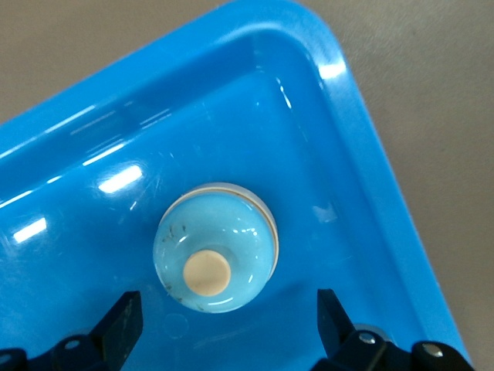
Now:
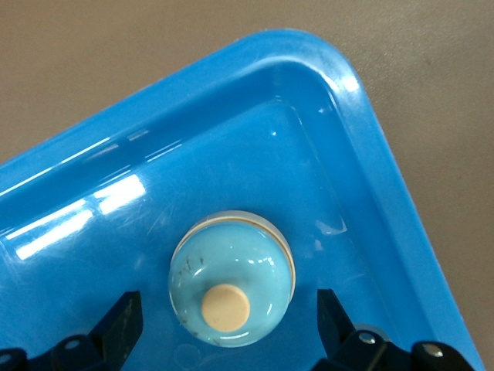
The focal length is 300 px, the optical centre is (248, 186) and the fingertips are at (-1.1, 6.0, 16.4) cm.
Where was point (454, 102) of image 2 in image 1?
[439, 73]
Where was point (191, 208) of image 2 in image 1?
[177, 180]
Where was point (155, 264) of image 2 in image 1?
[144, 241]
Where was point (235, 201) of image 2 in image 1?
[221, 174]
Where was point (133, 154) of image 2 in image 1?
[125, 122]
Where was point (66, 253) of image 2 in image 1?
[60, 234]
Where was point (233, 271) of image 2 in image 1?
[215, 238]
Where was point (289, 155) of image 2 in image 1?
[275, 130]
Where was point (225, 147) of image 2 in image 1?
[210, 120]
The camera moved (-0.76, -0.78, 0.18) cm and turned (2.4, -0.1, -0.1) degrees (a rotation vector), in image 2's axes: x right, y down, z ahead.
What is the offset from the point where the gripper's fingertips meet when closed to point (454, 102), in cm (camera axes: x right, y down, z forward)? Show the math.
Match in image 1: (439, 73)
Lens distortion: small
With the camera's turn undone = (439, 73) rotated by (-2.4, 0.1, 0.1) degrees = (437, 87)
Shift in x = 437 − 454 = -17 px
Pixels from centre = 437 − 248 = 189 px
Depth = (focal length × move right − pixels from centre × move ahead) ÷ shift = (300 × (-0.76) − 189 × 0.18) ÷ (-17) = (-228 − 34.02) ÷ (-17) = -262.02 ÷ (-17) = 15.4 cm
Right of the camera ≈ 10.7 cm
Down from the camera ≈ -4.4 cm
Offset = (right, down, depth) − fingertips = (10.7, -4.4, 15.4) − (-1.1, 6.0, 16.4) = (11.8, -10.4, -1.0) cm
Would the fingertips close on that exact spot? no
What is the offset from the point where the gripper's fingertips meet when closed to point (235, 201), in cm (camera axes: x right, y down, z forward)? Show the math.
Match in image 1: (221, 174)
Lens distortion: small
With the camera's turn undone = (221, 174) rotated by (-2.4, 0.1, 0.1) degrees = (222, 187)
Shift in y = 187 − 201 = -14 px
Pixels from centre = 187 − 186 = 1 px
Depth = (focal length × move down − pixels from centre × move ahead) ÷ shift = (300 × (-0.78) − 1 × 0.18) ÷ (-14) = (-234 − 0.18) ÷ (-14) = -234.18 ÷ (-14) = 16.7 cm
Right of the camera = (x − centre x) × depth ÷ focal length = (235 − 248) × 16.7 ÷ 300 = -0.7 cm
Down from the camera = (y − centre y) × depth ÷ focal length = (201 − 186) × 16.7 ÷ 300 = 0.8 cm
Offset = (right, down, depth) − fingertips = (-0.7, 0.8, 16.7) − (-1.1, 6.0, 16.4) = (0.4, -5.2, 0.3) cm
Would the fingertips close on that exact spot? no
